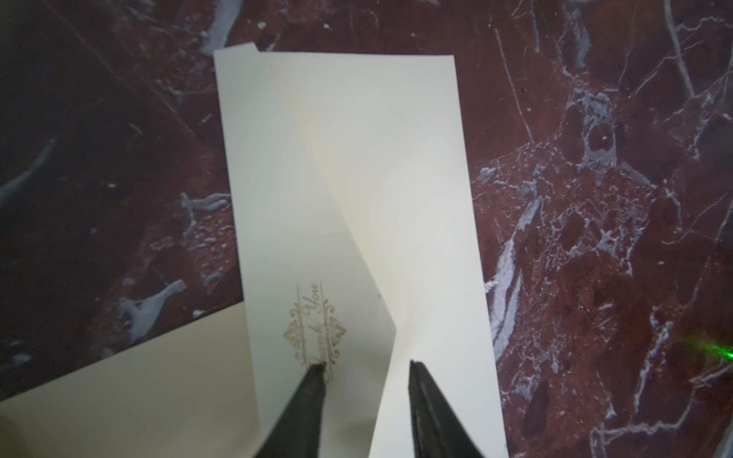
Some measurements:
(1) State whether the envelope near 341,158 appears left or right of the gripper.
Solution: Left.
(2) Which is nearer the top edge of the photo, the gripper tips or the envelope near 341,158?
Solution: The envelope near 341,158.
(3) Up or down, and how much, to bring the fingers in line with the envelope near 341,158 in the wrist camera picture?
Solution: 6.2 centimetres up.
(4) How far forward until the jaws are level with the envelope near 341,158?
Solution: 5.6 centimetres.
